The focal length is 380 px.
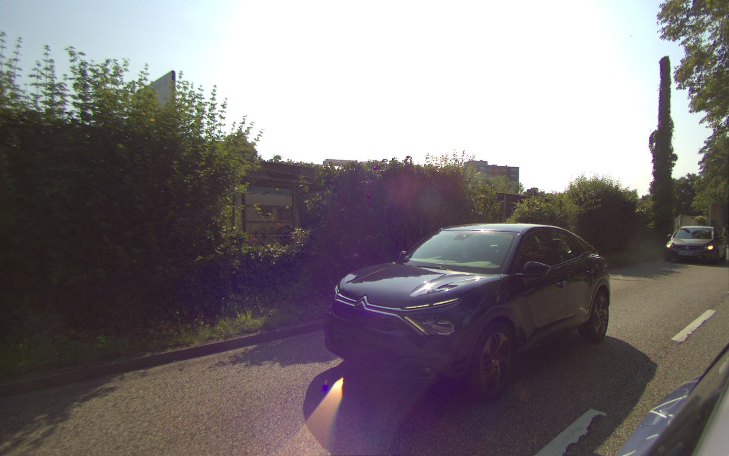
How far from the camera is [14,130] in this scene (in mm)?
4349

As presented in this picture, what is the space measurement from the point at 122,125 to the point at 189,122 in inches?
31.7

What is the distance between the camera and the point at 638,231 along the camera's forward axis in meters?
18.0

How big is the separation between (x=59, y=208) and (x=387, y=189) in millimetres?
5184

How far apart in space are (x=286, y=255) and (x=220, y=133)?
2.18 meters

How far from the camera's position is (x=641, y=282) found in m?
9.85

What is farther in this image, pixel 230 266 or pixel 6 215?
pixel 230 266

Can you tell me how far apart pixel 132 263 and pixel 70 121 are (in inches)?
74.2

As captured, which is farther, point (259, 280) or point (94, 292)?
point (259, 280)

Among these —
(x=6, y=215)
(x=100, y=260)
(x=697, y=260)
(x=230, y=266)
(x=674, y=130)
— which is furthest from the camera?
(x=674, y=130)

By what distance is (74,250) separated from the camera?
4706mm

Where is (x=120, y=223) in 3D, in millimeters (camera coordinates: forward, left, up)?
(4849, 3082, 2)

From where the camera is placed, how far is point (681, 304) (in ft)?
23.5

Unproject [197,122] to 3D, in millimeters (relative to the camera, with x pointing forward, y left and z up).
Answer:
(5803, 2493, 1496)

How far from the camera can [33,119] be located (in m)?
4.41

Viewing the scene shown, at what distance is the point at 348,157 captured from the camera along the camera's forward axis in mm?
7109

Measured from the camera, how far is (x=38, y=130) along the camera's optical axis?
14.9 feet

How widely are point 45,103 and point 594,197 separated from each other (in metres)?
15.4

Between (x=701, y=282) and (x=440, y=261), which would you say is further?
(x=701, y=282)

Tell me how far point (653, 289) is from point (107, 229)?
10893 mm

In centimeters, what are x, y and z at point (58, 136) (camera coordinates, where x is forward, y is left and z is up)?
(454, 363, 102)

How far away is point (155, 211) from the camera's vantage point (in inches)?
198

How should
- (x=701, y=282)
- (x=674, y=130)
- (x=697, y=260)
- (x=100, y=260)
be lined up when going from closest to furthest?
(x=100, y=260) < (x=701, y=282) < (x=697, y=260) < (x=674, y=130)
